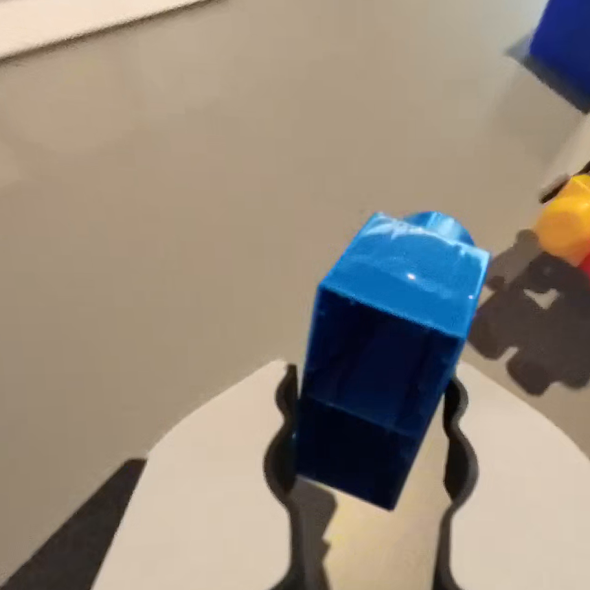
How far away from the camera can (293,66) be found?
1.368 feet

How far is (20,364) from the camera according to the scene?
248mm

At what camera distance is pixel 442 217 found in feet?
0.473

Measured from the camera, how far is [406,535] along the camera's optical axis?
21.8 cm

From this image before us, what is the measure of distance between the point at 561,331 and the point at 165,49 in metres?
0.314

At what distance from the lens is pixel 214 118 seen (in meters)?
0.369

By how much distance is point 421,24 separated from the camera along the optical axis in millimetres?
484

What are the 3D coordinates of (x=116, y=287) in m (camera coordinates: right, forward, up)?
(-0.085, 0.281, -0.001)

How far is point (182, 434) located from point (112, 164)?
0.262m

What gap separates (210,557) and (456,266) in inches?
3.21

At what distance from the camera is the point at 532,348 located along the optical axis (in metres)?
0.296

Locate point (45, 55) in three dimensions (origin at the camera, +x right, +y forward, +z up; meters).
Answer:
(-0.142, 0.376, 0.133)

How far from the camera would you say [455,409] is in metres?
0.108

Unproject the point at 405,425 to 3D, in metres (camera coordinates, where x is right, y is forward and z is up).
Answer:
(0.026, 0.117, -0.031)

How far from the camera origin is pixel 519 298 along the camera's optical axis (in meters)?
0.319

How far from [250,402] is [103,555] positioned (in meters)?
0.042
